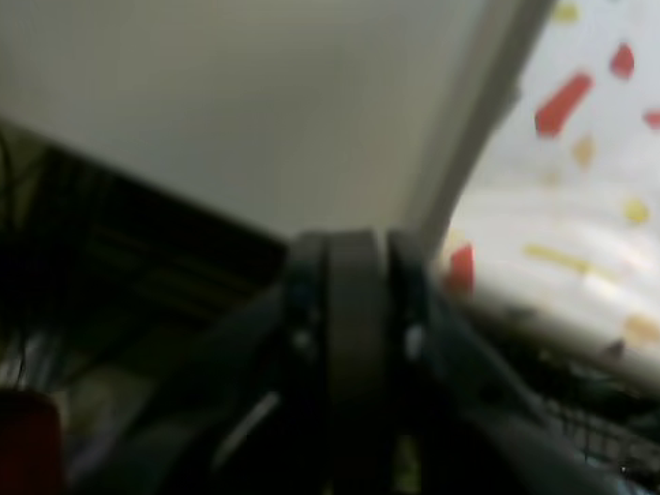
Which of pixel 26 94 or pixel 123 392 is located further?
pixel 123 392

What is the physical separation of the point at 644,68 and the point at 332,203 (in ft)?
0.319

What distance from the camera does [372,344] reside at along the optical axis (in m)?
0.097

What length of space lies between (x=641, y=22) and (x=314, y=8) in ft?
0.305

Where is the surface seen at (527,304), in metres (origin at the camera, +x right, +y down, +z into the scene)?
(0.055, 0.016, 0.205)

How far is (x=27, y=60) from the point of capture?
22.7cm

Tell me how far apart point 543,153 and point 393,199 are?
0.045m

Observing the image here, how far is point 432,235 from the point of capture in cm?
21.7

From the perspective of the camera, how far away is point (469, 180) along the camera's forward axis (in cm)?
21.3

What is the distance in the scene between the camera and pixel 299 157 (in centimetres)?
22.6

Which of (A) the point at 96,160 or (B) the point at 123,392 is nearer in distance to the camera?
(A) the point at 96,160

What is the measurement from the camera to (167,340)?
3.166 ft

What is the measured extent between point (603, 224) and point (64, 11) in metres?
0.169

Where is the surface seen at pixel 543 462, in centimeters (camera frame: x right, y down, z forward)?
(2.1, 2.2, 7.2)

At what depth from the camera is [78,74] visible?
0.744 feet

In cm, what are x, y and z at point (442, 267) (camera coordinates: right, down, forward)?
(3.1, 0.6, 20.4)

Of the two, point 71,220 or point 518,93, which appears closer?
point 518,93

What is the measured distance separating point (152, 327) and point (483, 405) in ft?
3.013

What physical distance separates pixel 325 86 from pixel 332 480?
0.150 metres

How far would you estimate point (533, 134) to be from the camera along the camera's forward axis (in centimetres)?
21.3

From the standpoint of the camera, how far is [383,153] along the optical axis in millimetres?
225
